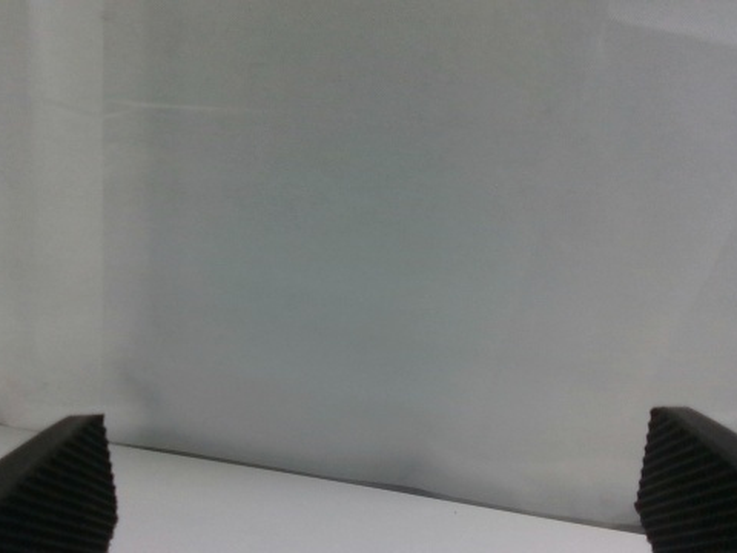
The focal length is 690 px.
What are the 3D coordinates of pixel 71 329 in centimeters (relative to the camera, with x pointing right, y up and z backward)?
(-25.3, -4.5, -58.2)

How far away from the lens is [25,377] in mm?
602

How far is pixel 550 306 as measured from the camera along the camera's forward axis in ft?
1.83

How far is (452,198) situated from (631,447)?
0.28 metres

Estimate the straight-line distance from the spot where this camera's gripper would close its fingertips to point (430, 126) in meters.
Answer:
0.41

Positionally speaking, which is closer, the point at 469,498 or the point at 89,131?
the point at 89,131

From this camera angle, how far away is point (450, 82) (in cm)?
49.4

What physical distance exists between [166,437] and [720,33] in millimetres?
540

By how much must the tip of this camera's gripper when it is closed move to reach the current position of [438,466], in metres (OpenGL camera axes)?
(0.060, -0.137, -0.505)

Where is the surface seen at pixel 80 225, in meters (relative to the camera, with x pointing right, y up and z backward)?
(-0.229, 0.041, -0.544)

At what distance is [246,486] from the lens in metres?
0.62

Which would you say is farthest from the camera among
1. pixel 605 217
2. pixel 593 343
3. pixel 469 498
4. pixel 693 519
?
pixel 469 498

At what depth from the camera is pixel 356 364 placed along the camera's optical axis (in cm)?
58.6

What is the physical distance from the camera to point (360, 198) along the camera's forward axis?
528 mm

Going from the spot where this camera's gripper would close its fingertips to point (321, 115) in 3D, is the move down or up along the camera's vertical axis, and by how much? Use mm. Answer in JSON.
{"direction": "up", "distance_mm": 149}

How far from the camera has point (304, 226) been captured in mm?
538

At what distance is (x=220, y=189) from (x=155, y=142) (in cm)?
5.8

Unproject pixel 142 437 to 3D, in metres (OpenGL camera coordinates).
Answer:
(-0.205, -0.146, -0.622)

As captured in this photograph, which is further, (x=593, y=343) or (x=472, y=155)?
(x=593, y=343)

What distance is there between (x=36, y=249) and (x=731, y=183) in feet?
1.76

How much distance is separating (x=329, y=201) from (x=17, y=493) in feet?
1.47

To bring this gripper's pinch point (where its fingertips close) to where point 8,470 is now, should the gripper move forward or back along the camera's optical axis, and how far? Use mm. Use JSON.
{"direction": "back", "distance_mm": 24}

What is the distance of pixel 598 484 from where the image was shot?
625mm

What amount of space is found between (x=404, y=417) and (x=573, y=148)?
262 mm

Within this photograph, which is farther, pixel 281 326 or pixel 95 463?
pixel 281 326

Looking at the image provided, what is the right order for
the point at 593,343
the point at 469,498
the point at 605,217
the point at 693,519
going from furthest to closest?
the point at 469,498 > the point at 593,343 > the point at 605,217 > the point at 693,519

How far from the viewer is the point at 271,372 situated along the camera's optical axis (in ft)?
1.94
